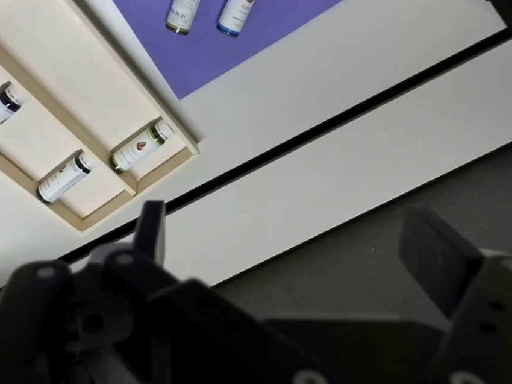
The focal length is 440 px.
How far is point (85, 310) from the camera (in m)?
0.11
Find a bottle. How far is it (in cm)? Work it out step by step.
Position in the image: (153, 137)
Edges: (113, 167), (169, 126)
Span in pixels = √((169 − 113)² + (167 − 126)²) = 69 px
Actual span ≈ 7.7 cm
Distance from the camera = focal length × actual span ÷ span in pixels = 440 × 7.7 ÷ 69 = 49.1 cm
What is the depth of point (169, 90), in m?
0.47
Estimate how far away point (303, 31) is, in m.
0.46
